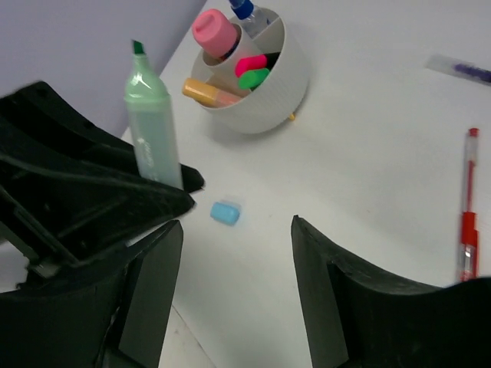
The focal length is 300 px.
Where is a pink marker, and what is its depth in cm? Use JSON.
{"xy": [213, 31], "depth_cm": 32.6}
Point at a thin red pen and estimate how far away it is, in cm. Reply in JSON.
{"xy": [469, 235], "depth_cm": 26.2}
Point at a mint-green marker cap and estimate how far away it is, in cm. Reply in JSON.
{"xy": [251, 78], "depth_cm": 32.6}
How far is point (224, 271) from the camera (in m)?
0.401
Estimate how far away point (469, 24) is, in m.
0.322
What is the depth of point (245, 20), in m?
0.354
